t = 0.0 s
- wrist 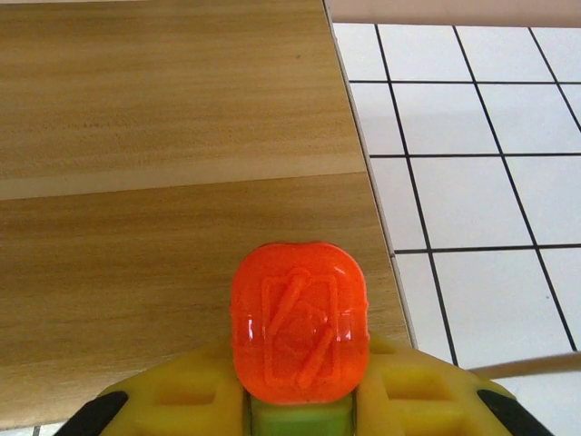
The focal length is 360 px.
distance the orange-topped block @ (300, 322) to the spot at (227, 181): 90 millimeters
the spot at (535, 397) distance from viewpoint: 266 millimeters
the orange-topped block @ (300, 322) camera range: 66 millimeters
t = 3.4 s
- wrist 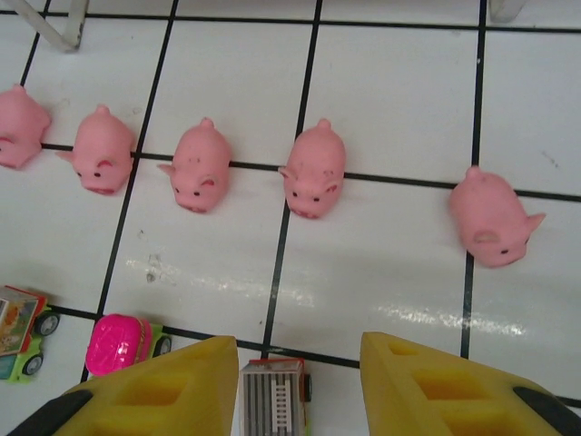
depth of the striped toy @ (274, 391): 151 millimeters
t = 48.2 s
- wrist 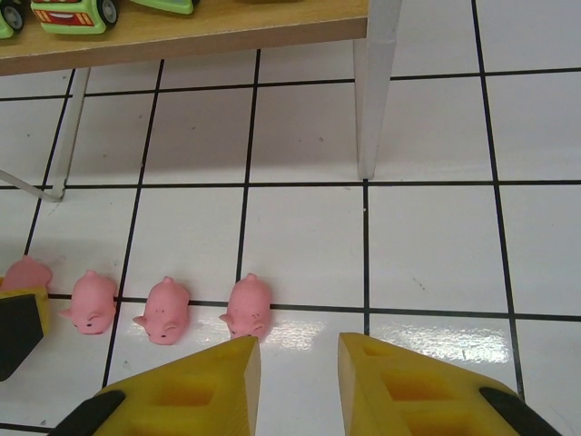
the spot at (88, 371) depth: 281 millimeters
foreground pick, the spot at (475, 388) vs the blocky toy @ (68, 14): the spot at (475, 388)
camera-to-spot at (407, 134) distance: 299 millimeters
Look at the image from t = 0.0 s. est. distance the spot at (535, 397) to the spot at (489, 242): 125 millimeters
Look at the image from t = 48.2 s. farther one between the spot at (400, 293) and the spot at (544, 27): the spot at (544, 27)
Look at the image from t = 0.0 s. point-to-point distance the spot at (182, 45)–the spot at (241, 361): 165 millimeters
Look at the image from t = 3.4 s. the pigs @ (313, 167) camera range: 181 millimeters
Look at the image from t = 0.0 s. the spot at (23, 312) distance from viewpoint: 119 millimeters
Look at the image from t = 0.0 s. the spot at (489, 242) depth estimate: 319 millimeters
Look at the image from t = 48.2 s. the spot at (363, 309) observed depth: 265 millimeters
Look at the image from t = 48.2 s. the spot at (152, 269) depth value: 298 millimeters
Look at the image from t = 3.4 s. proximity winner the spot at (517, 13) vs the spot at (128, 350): the spot at (128, 350)
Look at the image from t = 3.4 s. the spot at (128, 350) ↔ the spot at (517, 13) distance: 278 millimeters
